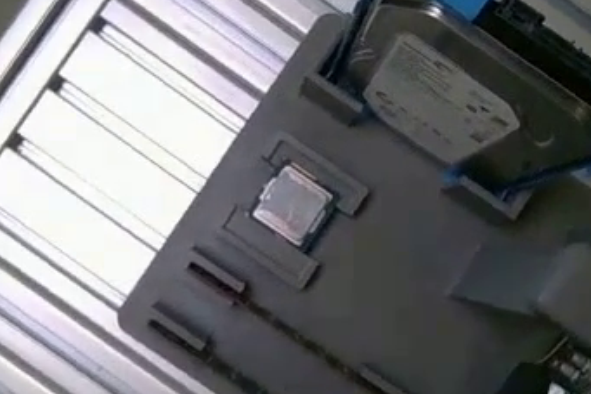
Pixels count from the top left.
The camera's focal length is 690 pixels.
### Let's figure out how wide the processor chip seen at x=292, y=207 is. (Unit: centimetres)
roughly 3.5 centimetres

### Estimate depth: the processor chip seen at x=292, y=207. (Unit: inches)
It's about 14.0 inches away.

